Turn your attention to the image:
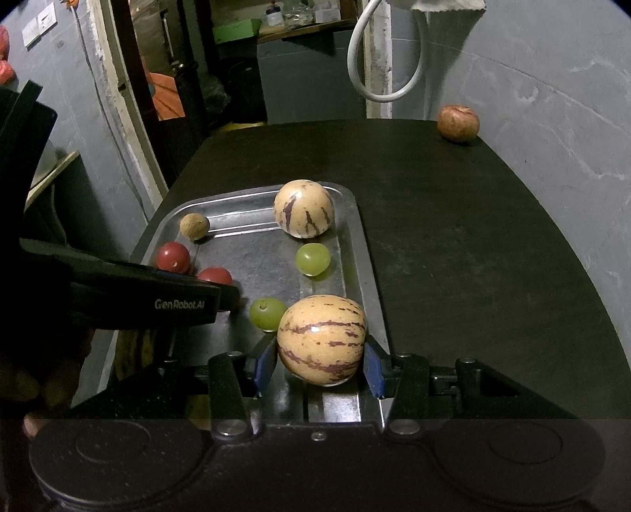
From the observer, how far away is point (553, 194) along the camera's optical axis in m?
0.258

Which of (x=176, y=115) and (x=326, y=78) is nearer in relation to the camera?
(x=326, y=78)

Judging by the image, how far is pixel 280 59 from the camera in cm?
85.6

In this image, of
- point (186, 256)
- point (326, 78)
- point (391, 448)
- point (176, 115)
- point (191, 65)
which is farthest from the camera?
point (176, 115)

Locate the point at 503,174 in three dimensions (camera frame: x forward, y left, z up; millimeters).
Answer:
(327, -249, 131)

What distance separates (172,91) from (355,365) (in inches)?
65.60

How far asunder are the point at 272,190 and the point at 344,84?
2.976ft

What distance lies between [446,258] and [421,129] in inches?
11.59

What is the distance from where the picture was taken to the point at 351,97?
3.222 feet

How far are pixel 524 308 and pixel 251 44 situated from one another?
2.004m

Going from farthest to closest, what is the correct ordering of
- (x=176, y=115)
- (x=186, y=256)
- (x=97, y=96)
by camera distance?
(x=176, y=115) > (x=97, y=96) > (x=186, y=256)

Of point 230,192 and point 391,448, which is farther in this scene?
point 230,192

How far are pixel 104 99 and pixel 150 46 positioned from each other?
32.85 inches

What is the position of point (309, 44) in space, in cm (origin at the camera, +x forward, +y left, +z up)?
(82.1, 3.4, 81.0)

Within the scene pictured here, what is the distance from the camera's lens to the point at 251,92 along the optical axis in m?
1.378

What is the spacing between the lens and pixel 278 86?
0.941 metres

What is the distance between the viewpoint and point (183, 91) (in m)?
1.194

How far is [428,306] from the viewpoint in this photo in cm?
20.7

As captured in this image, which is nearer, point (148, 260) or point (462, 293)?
point (462, 293)

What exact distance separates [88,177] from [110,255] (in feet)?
1.208

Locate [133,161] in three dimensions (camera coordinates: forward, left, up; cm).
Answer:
(75.1, 58.9, 34.8)

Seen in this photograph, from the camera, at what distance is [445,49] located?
17.41 inches

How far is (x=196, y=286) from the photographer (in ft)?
0.435
